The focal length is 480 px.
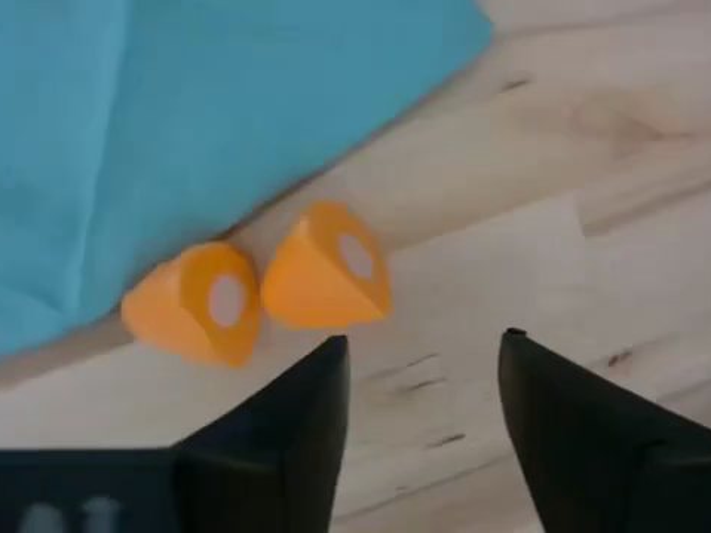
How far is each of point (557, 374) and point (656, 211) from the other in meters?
0.154

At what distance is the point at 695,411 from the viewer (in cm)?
19.7

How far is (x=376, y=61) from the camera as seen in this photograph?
0.581ft

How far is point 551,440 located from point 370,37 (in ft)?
0.495

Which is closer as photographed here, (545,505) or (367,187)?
(545,505)

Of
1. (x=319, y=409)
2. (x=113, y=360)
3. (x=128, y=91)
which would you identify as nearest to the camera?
(x=319, y=409)

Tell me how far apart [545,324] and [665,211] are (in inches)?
2.70

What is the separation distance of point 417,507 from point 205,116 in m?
0.189

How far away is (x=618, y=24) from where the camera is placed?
187mm

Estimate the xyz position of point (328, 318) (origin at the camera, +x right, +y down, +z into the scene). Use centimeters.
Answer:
(-1.0, 1.9, 17.7)

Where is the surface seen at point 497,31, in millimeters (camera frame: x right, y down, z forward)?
(58, -95, 192)

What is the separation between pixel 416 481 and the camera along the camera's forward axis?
0.704ft

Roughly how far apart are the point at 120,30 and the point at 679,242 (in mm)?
235

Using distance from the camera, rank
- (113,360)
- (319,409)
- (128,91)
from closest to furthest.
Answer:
(319,409), (128,91), (113,360)

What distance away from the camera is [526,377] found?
0.282 ft

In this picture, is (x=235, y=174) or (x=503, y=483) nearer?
(x=235, y=174)

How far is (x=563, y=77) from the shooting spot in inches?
7.66

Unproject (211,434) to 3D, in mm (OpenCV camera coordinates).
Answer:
(-19, 22, 64)

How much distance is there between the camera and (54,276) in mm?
185

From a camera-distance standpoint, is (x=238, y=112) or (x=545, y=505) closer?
(x=545, y=505)

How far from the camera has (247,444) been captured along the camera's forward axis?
6.0 centimetres

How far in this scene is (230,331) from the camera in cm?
18.0

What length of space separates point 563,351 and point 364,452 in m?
0.099
